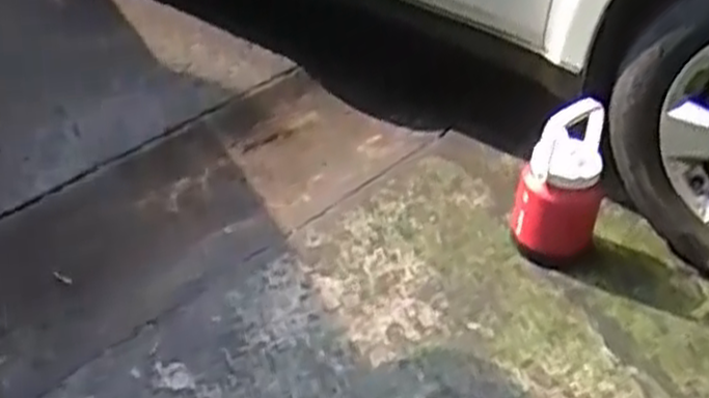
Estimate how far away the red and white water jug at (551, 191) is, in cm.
168.9
